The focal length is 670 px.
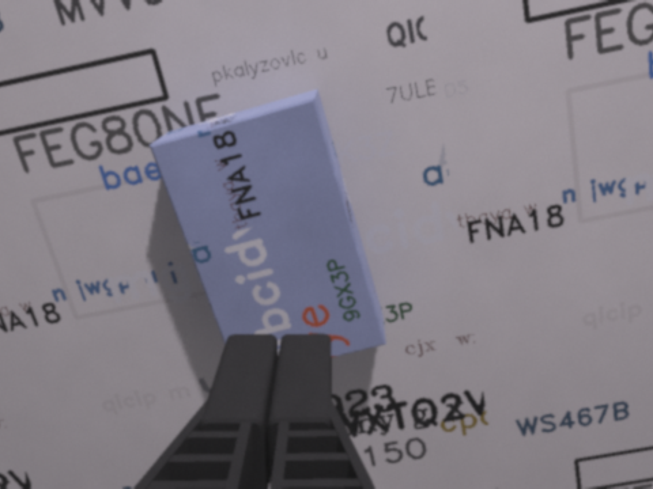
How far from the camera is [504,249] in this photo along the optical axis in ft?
0.842

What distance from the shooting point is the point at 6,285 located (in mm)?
267

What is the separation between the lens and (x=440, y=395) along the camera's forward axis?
0.279 m

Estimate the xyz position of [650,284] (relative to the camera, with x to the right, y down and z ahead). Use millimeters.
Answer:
(127, 16, 260)

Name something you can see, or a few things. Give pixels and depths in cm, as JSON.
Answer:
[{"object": "box", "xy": [272, 224], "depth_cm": 22.8}]

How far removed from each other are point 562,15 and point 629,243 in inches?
3.53

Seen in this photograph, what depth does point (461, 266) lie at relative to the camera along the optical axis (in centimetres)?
25.9

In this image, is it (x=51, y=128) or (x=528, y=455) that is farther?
(x=528, y=455)

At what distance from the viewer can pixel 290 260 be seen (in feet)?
0.760

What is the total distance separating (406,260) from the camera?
25.9 centimetres

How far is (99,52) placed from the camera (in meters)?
0.237

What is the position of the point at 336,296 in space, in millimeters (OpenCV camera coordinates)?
(4, 18, 236)

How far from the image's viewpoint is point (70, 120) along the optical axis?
0.804 feet

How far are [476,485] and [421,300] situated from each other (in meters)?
0.093

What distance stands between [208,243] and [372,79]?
0.266 feet

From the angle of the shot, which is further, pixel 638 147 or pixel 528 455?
pixel 528 455

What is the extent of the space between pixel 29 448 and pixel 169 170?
15.3cm
